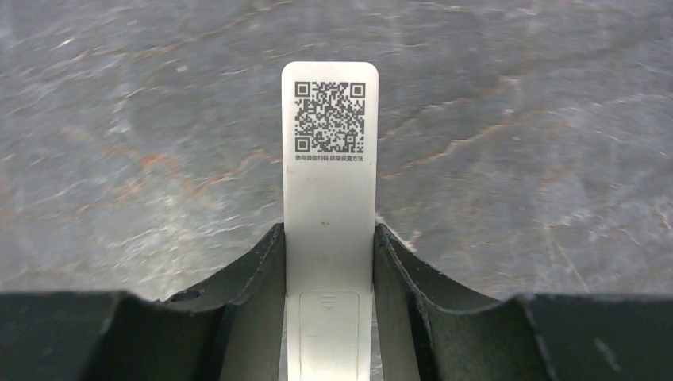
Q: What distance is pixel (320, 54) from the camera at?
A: ~164 millimeters
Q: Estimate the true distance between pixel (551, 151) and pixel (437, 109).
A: ~67 millimeters
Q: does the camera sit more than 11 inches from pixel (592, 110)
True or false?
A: false
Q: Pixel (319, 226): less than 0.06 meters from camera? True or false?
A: false
